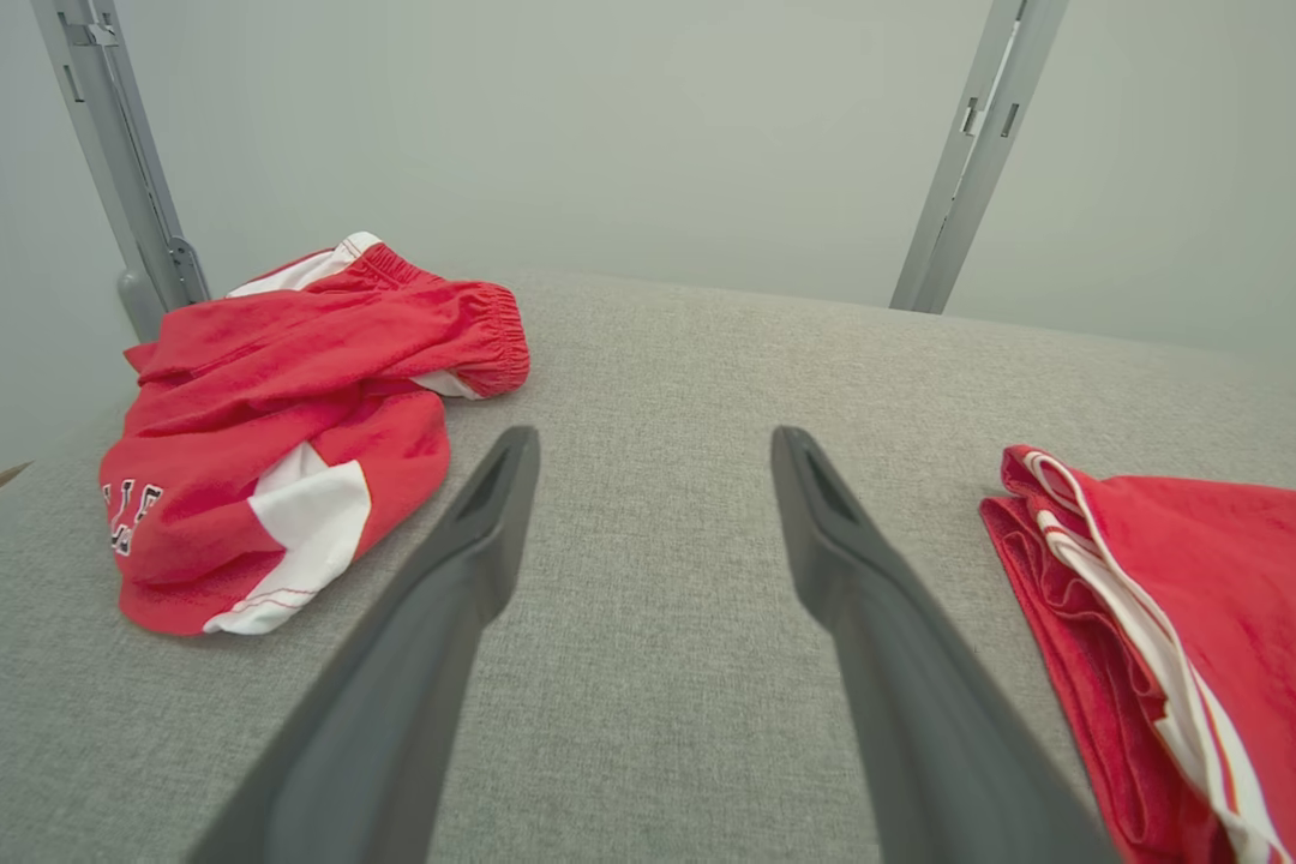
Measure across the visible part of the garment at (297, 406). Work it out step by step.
Physical size ≈ 17.7 cm
Opposite edges: (116, 561), (445, 280)
Size in pixels = √((445 - 116)² + (561 - 280)²) = 433 px
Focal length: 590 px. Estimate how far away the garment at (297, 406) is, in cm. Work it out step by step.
Depth = focal length × physical size / size in pixels = 590 × 17.7 / 433 = 24.1 cm
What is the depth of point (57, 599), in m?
0.20
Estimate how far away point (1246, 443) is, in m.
0.32
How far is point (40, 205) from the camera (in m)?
0.55
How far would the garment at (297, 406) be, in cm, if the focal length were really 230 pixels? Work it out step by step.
Depth = focal length × physical size / size in pixels = 230 × 17.7 / 433 = 9.4 cm
